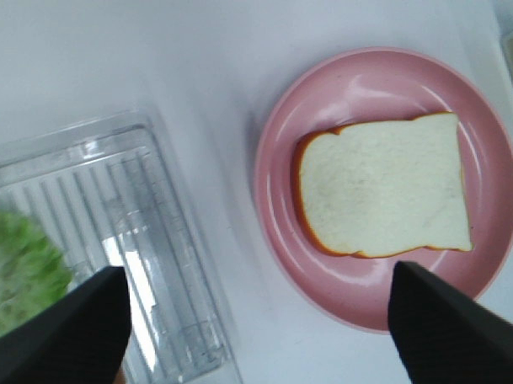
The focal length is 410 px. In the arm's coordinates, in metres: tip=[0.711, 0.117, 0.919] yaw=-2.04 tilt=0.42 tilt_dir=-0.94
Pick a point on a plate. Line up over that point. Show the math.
Plate: pixel (371, 83)
Where the gripper would land: (202, 227)
Gap right in the image ~ 0.130 m
Gap up in the image ~ 0.114 m
Image right, in the arm's axes = (cos(yaw), sin(yaw)) = (cos(-2.04), sin(-2.04)) = (-0.452, -0.892)
Image up, in the arm's axes = (-sin(yaw), cos(yaw)) = (0.892, -0.452)
Move = gap right * image right + gap up * image up = 0.130 * (-0.452, -0.892) + 0.114 * (0.892, -0.452) = (0.043, -0.167) m
Goal = tip + move = (0.711, 0.117) + (0.043, -0.167) = (0.754, -0.050) m
Length of the move = sqrt(0.043**2 + (-0.167)**2) = 0.172 m
Lined up already (within 0.02 m)? 0.172 >= 0.02, so no
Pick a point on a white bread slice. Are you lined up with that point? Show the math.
White bread slice: pixel (379, 191)
Where the gripper would land: (202, 227)
Gap right in the image ~ 0.126 m
Gap up in the image ~ 0.029 m
Image right, in the arm's axes = (cos(yaw), sin(yaw)) = (cos(-2.04), sin(-2.04)) = (-0.452, -0.892)
Image up, in the arm's axes = (-sin(yaw), cos(yaw)) = (0.892, -0.452)
Move = gap right * image right + gap up * image up = 0.126 * (-0.452, -0.892) + 0.029 * (0.892, -0.452) = (-0.031, -0.126) m
Goal = tip + move = (0.711, 0.117) + (-0.031, -0.126) = (0.680, -0.009) m
Length of the move = sqrt((-0.031)**2 + (-0.126)**2) = 0.130 m
Lined up (within 0.02 m)? 0.130 >= 0.02, so no
